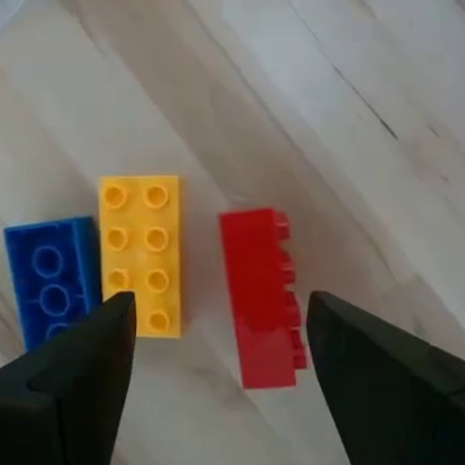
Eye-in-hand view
**Question:** Gust hitting the yellow block at pixel [139, 198] on its outward-facing side: would it move right or left in the photo?
**Answer:** right

**Question:** Suppose the blue block at pixel [54, 246] is moved to where the yellow block at pixel [139, 198] now sits. Which way does it go in the image, left or right?
**Answer:** right

**Question:** Suppose the image is rotated so its left edge becomes the top edge. Would the red block at pixel [254, 229] be below or above the blue block at pixel [54, 246]?
**Answer:** below

